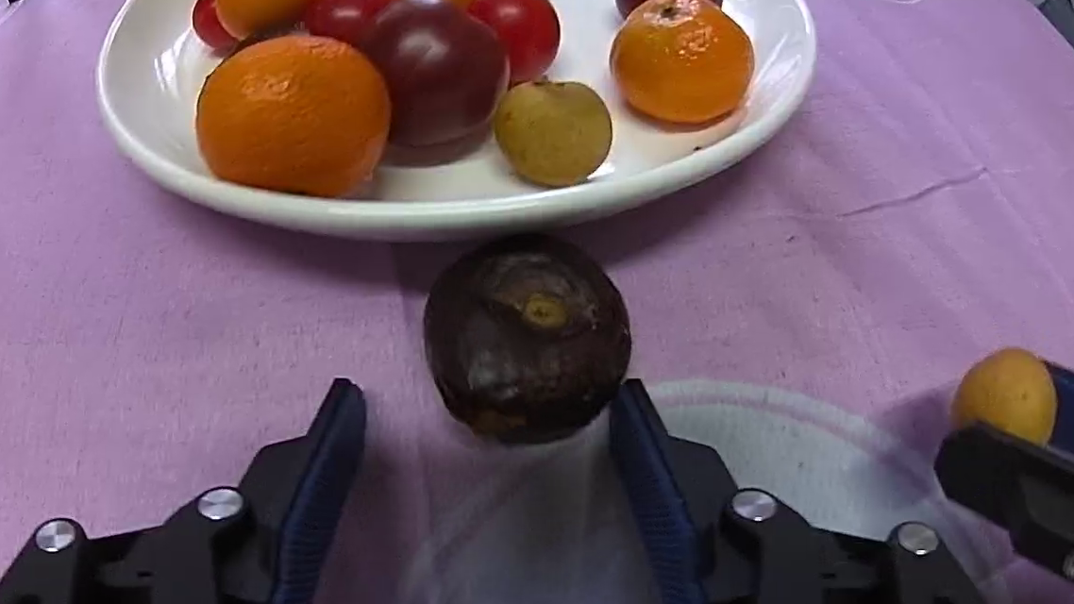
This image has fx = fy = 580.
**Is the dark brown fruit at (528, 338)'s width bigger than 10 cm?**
No.

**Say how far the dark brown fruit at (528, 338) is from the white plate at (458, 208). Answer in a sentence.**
It comes to 2.8 cm.

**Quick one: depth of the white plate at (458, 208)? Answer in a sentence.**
It's about 11.1 cm away.

